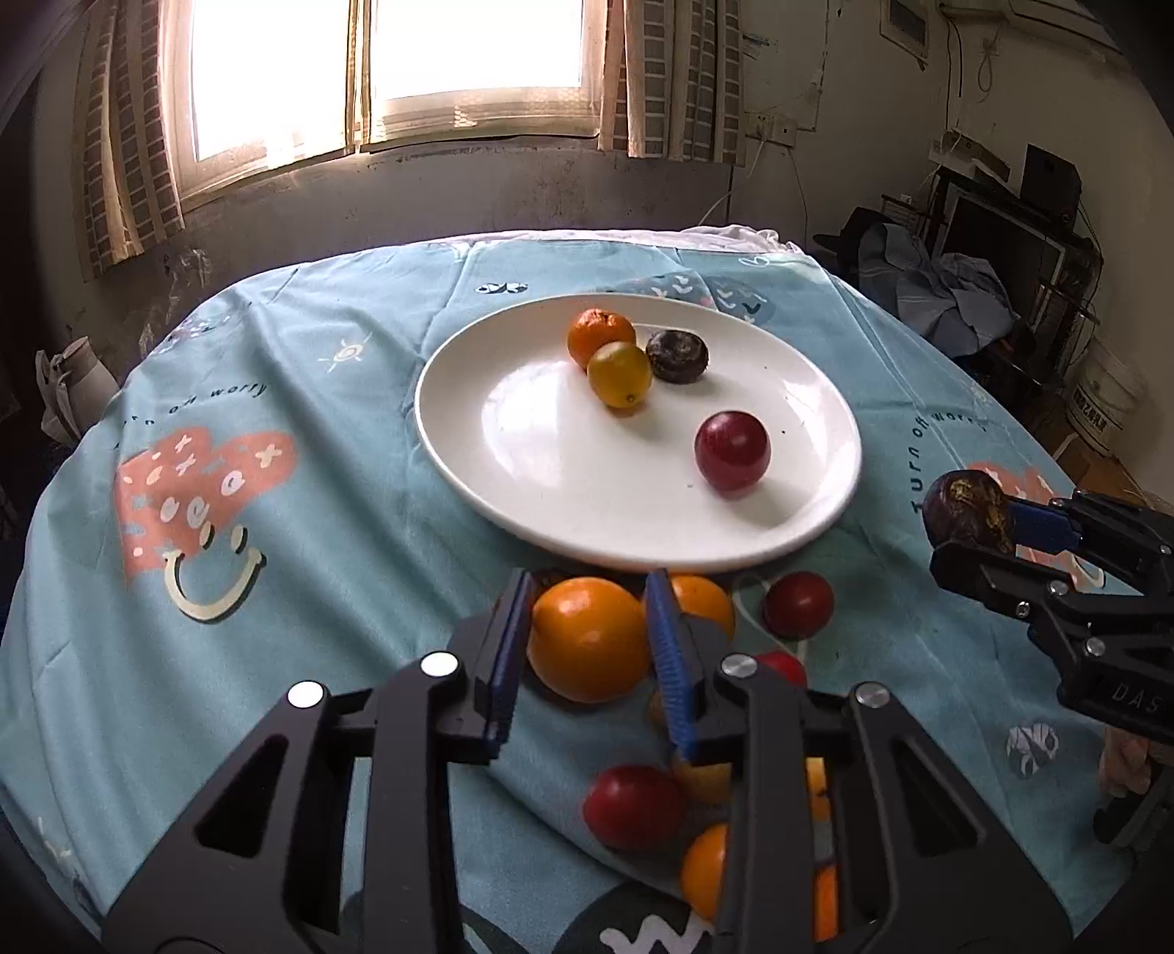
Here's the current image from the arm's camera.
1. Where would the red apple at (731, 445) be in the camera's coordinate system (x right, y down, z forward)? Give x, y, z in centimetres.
(6.8, -0.9, 20.6)
